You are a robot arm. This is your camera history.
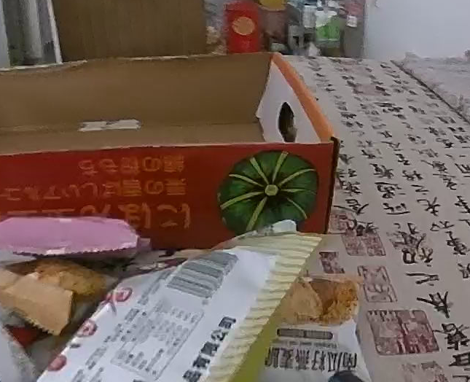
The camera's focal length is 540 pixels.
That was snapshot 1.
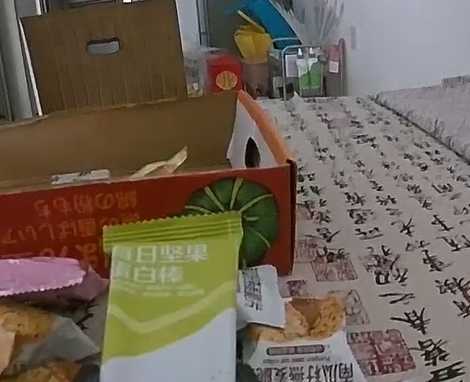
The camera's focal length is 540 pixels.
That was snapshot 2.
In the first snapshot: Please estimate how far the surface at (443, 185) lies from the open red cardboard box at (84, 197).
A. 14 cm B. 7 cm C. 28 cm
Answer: C
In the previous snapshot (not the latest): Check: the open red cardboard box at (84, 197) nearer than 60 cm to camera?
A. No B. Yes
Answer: B
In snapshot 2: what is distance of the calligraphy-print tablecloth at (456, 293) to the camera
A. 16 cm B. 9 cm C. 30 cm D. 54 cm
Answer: C
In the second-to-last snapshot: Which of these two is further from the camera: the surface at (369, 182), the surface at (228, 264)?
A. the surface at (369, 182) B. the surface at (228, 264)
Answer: A
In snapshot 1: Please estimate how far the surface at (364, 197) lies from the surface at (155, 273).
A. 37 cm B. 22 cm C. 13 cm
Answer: B
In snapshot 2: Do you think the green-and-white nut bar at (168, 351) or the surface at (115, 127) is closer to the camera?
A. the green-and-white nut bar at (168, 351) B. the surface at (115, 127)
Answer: A
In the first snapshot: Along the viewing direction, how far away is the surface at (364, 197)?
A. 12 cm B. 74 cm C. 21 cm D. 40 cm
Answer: D
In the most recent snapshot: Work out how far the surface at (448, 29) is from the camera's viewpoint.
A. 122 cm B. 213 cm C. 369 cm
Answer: A
